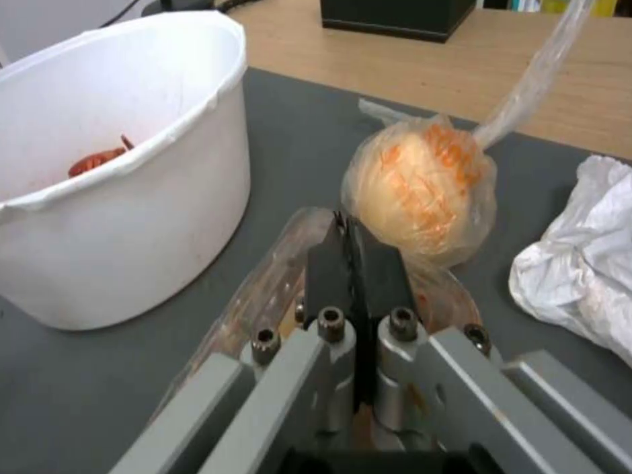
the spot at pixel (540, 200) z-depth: 23.4 centimetres
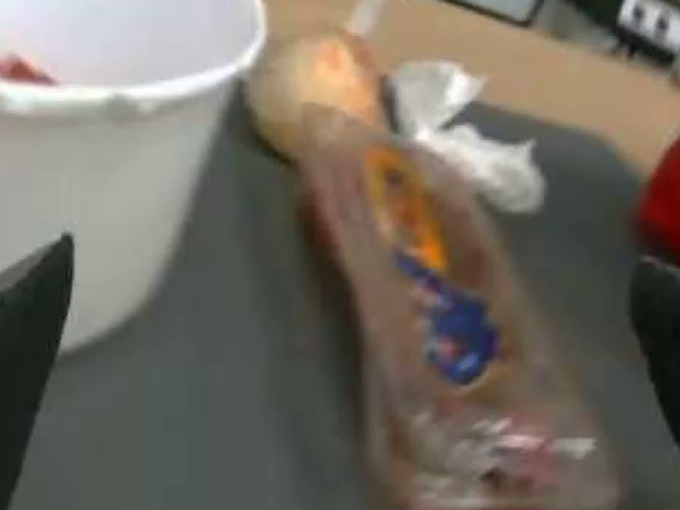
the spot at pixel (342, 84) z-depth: 41.7 centimetres
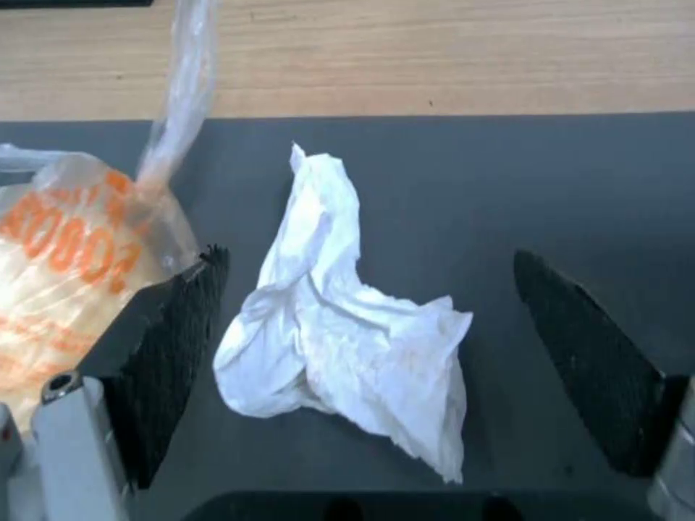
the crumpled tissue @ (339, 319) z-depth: 13.8 centimetres
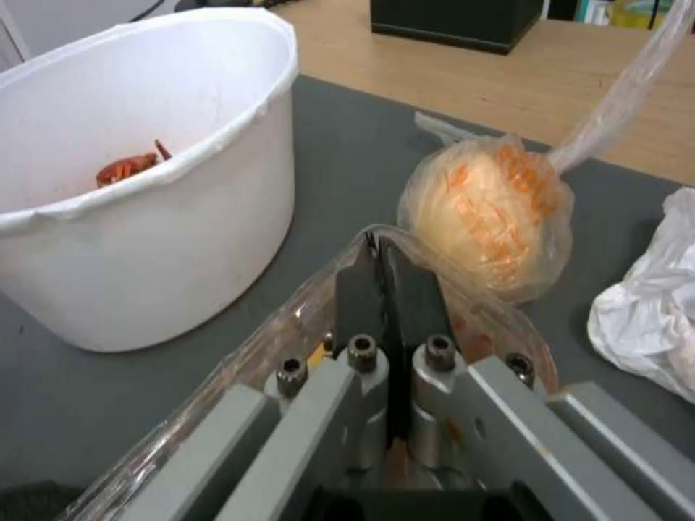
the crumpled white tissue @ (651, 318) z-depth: 16.9 centimetres
